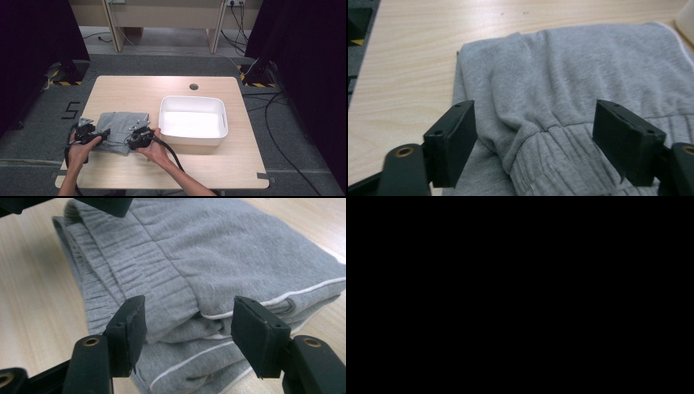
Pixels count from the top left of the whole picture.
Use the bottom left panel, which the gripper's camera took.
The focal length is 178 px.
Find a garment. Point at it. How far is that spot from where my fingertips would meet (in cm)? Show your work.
Where the fingertips would meet: pixel (186, 306), depth ≈ 11.2 cm
Garment: pixel (228, 247), depth ≈ 14.6 cm
Ahead = object depth - fingertip depth = 14.6 - 11.2 = 3.4 cm
Right of the fingertips ≈ 3.7 cm
Down from the fingertips ≈ -4.6 cm
Distance = √(ahead² + right² + down²) = √(3.4² + 3.7² + (-4.6)²) = 6.8 cm
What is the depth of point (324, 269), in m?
0.13
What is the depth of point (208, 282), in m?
0.12
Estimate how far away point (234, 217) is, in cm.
15.7
